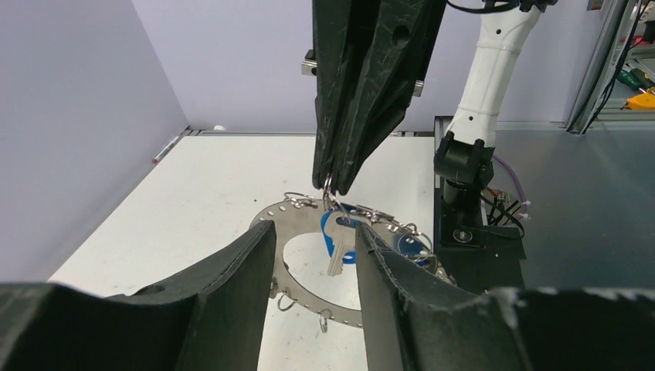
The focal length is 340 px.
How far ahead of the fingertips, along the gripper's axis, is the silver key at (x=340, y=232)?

15 millimeters.

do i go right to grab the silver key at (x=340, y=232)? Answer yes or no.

Yes.

